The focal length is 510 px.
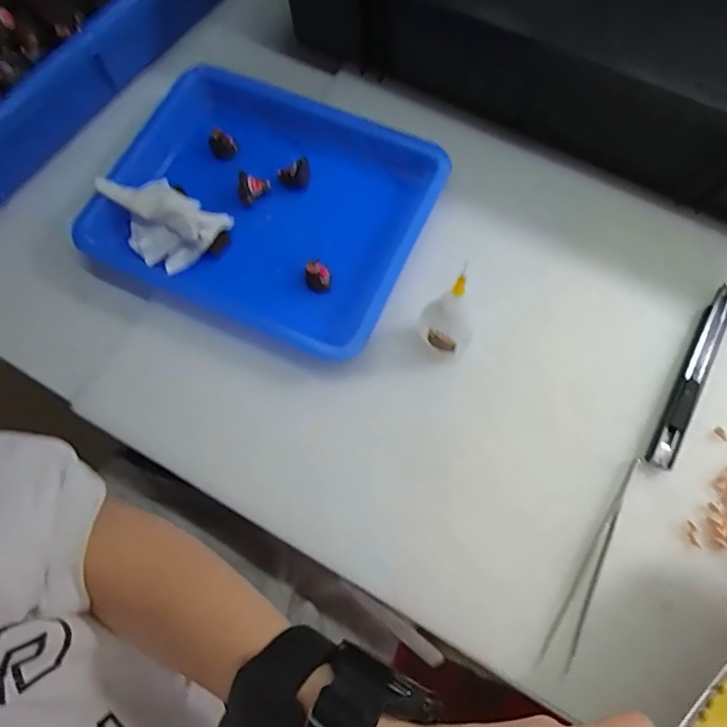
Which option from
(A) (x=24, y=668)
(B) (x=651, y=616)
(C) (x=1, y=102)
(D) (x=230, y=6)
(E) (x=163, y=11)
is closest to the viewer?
(A) (x=24, y=668)

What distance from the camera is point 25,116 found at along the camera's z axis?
0.333 metres

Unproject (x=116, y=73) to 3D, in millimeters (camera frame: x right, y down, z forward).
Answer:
(-191, -225, 394)

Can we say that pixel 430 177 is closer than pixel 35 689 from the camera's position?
No

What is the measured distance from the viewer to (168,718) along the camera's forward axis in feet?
0.891

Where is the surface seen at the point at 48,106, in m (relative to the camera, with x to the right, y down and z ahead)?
(-0.214, -0.175, 0.346)

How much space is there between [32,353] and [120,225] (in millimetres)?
107

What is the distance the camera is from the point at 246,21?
442 mm

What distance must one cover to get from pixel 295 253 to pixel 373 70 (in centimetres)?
17.0

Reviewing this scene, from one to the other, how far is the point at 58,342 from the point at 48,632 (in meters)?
0.193

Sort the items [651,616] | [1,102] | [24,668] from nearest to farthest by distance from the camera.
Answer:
[24,668] < [651,616] < [1,102]

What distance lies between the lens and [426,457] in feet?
1.089

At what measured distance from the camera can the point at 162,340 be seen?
33.5cm

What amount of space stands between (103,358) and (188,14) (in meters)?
0.291

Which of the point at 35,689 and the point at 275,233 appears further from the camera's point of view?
the point at 275,233

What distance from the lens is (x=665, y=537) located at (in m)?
0.299

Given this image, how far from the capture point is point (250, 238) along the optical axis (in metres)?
0.356

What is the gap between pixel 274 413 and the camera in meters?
0.320

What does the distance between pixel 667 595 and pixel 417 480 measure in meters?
0.154

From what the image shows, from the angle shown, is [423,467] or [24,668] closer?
[24,668]

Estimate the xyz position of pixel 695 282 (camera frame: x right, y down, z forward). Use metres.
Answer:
(0.227, -0.055, 0.347)

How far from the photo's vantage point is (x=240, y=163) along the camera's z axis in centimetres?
37.5

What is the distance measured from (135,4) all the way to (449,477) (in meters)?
0.396
